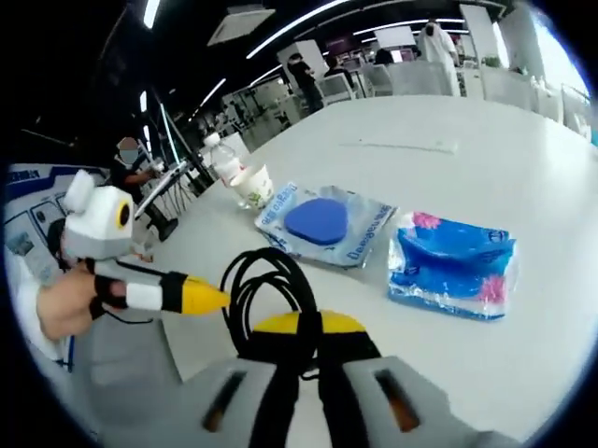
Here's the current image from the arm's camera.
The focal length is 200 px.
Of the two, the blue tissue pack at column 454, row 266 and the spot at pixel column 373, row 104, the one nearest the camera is the blue tissue pack at column 454, row 266.
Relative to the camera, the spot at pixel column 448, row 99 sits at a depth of 52 centimetres.
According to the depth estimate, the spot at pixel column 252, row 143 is 436 centimetres from the camera.
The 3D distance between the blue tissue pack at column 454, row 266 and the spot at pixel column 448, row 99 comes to 81 centimetres.
